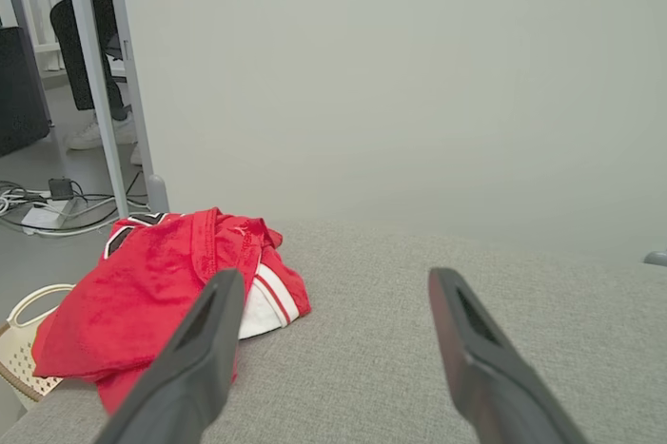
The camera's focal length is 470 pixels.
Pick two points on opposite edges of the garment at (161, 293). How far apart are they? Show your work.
True span ≈ 20.2 cm
Opposite edges: (34, 357), (280, 234)
Span in pixels = √((280 - 34)² + (357 - 234)²) = 275 px
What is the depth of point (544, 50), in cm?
66.1
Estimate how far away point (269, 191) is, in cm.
91.7
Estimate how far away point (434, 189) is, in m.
0.808
